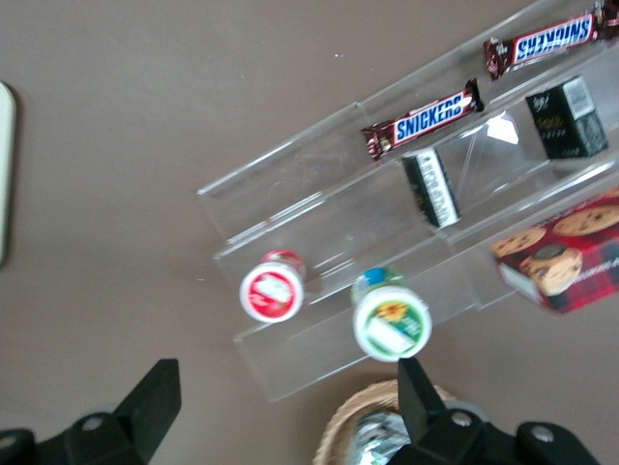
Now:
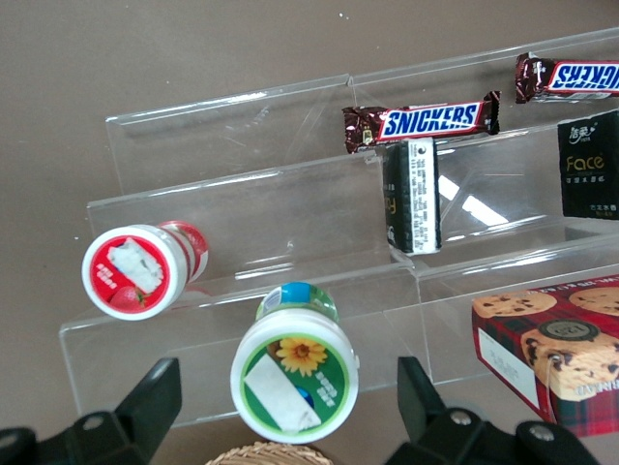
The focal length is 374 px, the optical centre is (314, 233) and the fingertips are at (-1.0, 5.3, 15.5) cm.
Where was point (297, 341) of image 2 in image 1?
[388, 305]
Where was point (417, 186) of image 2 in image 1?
[431, 183]
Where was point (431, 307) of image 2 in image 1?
[467, 254]
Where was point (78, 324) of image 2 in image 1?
[246, 333]
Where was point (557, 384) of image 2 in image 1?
[544, 287]
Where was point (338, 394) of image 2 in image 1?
[420, 326]
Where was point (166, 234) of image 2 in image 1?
[283, 264]
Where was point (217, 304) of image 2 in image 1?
[324, 297]
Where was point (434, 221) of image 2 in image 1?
[450, 200]
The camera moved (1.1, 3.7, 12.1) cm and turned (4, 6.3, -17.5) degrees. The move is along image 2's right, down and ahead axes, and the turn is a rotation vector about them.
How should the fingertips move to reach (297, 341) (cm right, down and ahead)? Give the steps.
In image 1: (388, 305)
Lens distortion: small
Without the rotation = (388, 305) rotated by (-4, -6.3, 17.5) degrees = (319, 344)
Shift in x = 319 − 297 = 22 px
Pixels from centre = 319 − 314 = 5 px
Depth = (focal length × move right − pixels from centre × move ahead) / shift = (374 × 1.1 − 5 × 12.1) / 22 = (411.4 − 60.5) / 22 = 350.9 / 22 = 15.9 cm
Right of the camera = (x − centre x) × depth / focal length = (297 − 314) × 15.9 / 374 = -0.7 cm
Down from the camera = (y − centre y) × depth / focal length = (341 − 233) × 15.9 / 374 = 4.6 cm
From the fingertips = (right, down, depth) − fingertips = (-0.7, 4.6, 15.9) − (-1.0, 5.3, 15.5) = (0.3, -0.7, 0.4) cm
If I closed now, would that point be between the fingertips? yes
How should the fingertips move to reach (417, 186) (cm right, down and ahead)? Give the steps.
In image 1: (431, 183)
Lens distortion: small
Without the rotation = (431, 183) rotated by (-4, -6.3, 17.5) degrees = (393, 240)
Shift in y = 240 − 186 = 54 px
Pixels from centre = 240 − 233 = 7 px
Depth = (focal length × move down − pixels from centre × move ahead) / shift = (374 × 3.7 − 7 × 12.1) / 54 = (1383.8 − 84.7) / 54 = 1299.1 / 54 = 24.1 cm
Right of the camera = (x − centre x) × depth / focal length = (417 − 314) × 24.1 / 374 = 6.6 cm
Down from the camera = (y − centre y) × depth / focal length = (186 − 233) × 24.1 / 374 = -3.0 cm
From the fingertips = (right, down, depth) − fingertips = (6.6, -3.0, 24.1) − (-1.0, 5.3, 15.5) = (7.6, -8.3, 8.6) cm
If I closed now, would that point be between the fingertips? no
